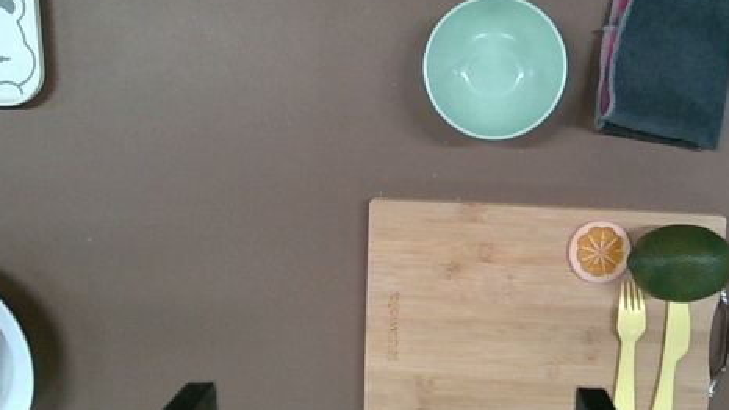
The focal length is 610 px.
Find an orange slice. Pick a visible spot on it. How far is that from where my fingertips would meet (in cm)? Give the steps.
Where the fingertips would meet: pixel (402, 401), depth ~ 16.4 cm
Orange slice: pixel (599, 244), depth ~ 55.6 cm
Forward = object depth - fingertip depth = 55.6 - 16.4 = 39.2 cm
Right of the fingertips ~ 15.6 cm
Down from the fingertips ~ -0.1 cm
Total distance = sqrt(forward**2 + right**2 + down**2) = sqrt(39.2**2 + 15.6**2 + (-0.1)**2) = 42.2 cm
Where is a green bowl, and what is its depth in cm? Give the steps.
Position in the image: (495, 53)
Edges: (443, 118), (545, 16)
Span in the image = sqrt((545 - 443)**2 + (118 - 16)**2) = 144 px
True span ~ 12.2 cm
Depth = focal length * true span / span in the image = 610 * 12.2 / 144 = 51.7 cm
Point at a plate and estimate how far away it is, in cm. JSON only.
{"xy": [5, 374], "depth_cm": 59.4}
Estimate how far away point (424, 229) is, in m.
0.566
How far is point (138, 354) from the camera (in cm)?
60.6
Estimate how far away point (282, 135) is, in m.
0.576
